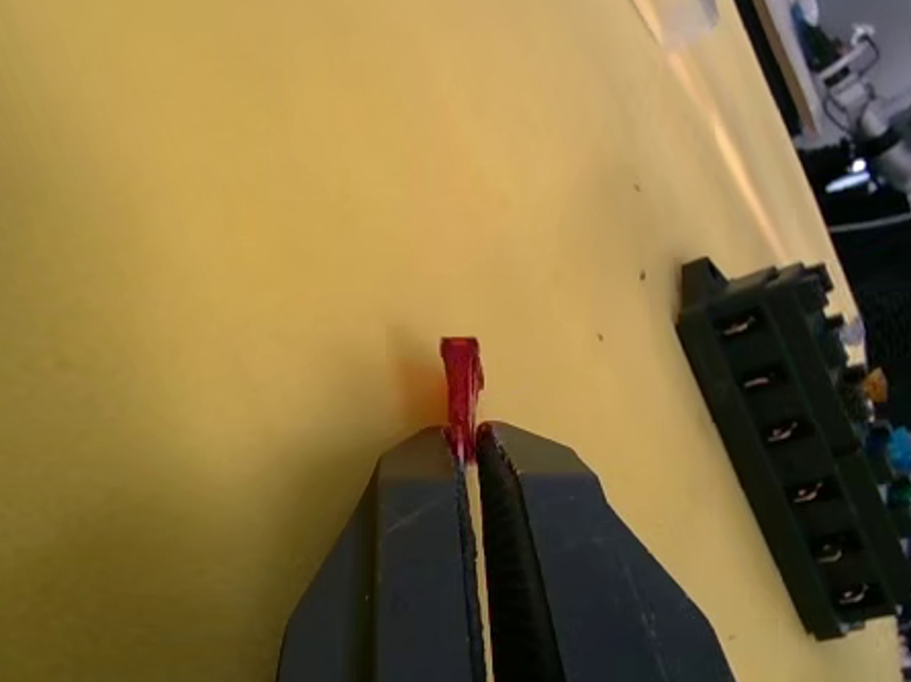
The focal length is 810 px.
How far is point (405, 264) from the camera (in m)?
0.115
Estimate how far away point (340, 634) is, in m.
0.067
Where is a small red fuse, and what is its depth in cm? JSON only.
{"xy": [458, 378], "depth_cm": 10.3}
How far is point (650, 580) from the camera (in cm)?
6.7
